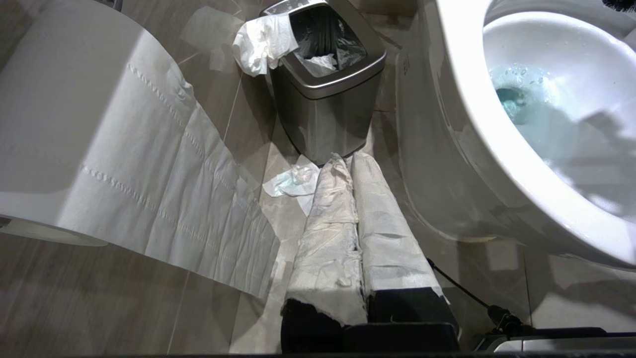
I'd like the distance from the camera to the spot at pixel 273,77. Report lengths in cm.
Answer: Approximately 62cm.
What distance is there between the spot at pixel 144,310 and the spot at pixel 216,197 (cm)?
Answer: Approximately 19cm.
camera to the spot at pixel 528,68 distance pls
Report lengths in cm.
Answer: Approximately 58cm.
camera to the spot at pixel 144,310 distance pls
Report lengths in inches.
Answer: Approximately 14in.
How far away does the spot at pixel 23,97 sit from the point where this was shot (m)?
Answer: Approximately 0.13m.
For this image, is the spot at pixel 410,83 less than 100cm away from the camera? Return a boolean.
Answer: True
